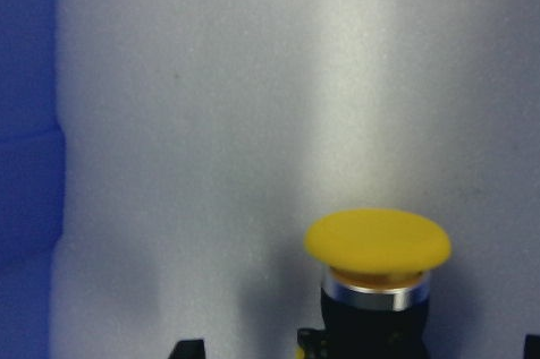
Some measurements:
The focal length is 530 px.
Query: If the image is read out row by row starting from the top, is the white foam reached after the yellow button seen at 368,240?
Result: no
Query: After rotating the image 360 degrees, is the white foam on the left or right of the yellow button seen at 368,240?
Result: left
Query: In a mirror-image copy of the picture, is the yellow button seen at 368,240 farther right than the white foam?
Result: no
